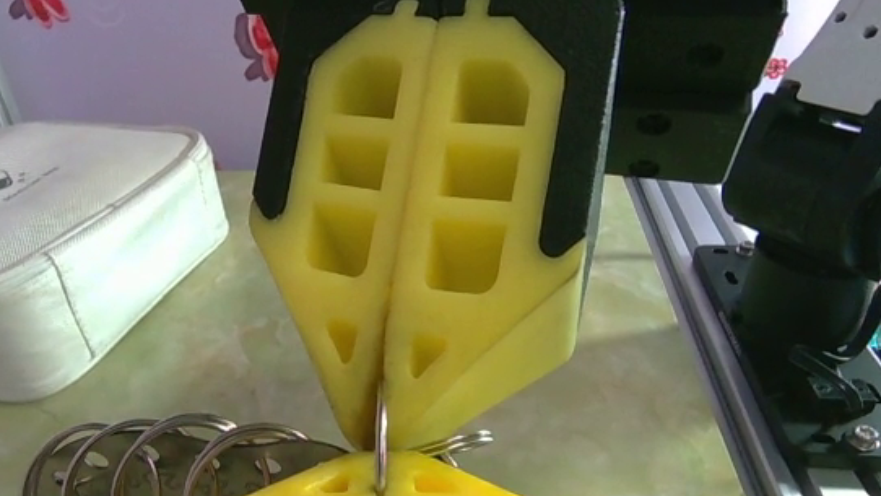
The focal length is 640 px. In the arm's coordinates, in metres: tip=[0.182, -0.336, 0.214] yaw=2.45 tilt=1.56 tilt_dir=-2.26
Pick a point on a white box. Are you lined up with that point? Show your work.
White box: pixel (18, 254)
Going straight down, the gripper lands at: (381, 446)
Offset right in the image ≈ -0.236 m
Offset up in the image ≈ 0.262 m
Image right, in the arm's axes = (cos(yaw), sin(yaw)) = (cos(2.45), sin(2.45)) = (-0.770, 0.638)
Image up, in the arm's axes = (-sin(yaw), cos(yaw)) = (-0.638, -0.770)
Move = offset right · image right + offset up · image up = -0.236 · (-0.770, 0.638) + 0.262 · (-0.638, -0.770) = (0.015, -0.352) m
New position = tip + move = (0.182, -0.336) + (0.015, -0.352) = (0.197, -0.688) m
Distance to move = √(0.015² + (-0.352)²) = 0.352 m
Lined up (within 0.02 m)? 0.352 ≥ 0.02, so no
